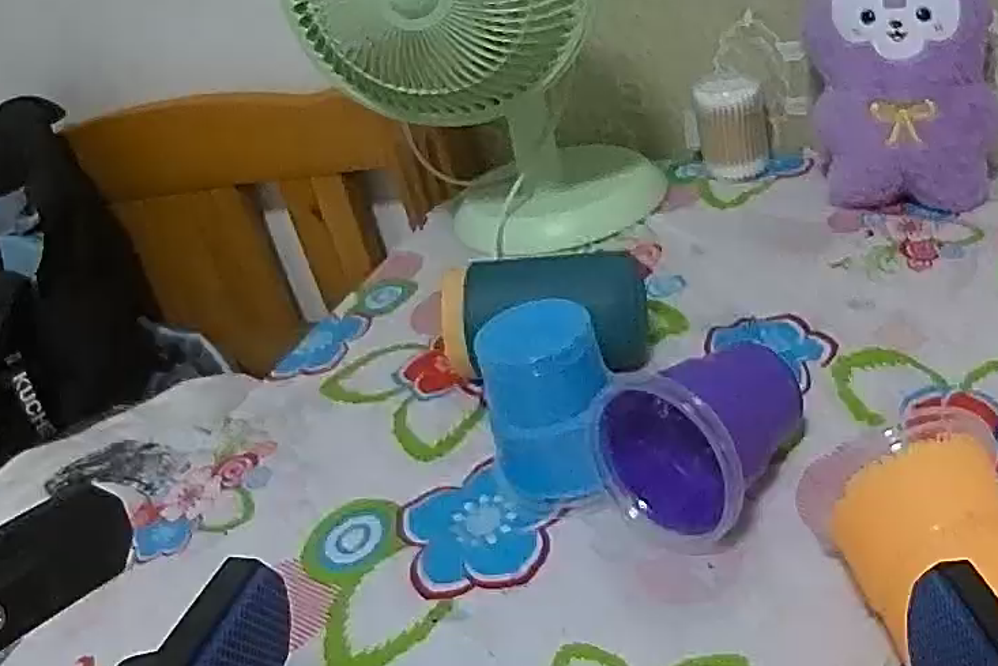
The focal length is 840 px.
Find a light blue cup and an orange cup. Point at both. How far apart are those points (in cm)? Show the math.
Light blue cup: pixel (539, 410), depth ≈ 36.3 cm
Orange cup: pixel (931, 519), depth ≈ 26.4 cm
Gap in the image plane ≈ 14.1 cm
Depth gap = 36.3 − 26.4 = 9.9 cm
Straight-line distance = √(gap in the image plane² + depth gap²) = √(14.1² + 9.9²) = 17.2 cm
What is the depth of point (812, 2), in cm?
56.7
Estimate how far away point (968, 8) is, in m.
0.51
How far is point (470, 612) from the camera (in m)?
0.34
